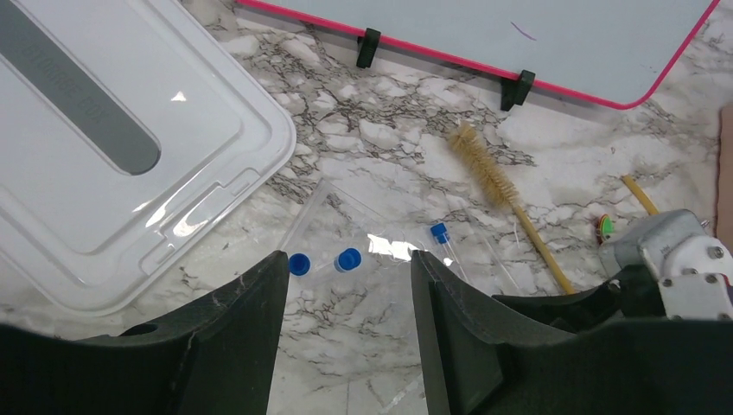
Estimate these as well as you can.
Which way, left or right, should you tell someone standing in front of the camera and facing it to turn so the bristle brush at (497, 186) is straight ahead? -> left
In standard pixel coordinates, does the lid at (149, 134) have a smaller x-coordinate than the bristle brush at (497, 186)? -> yes
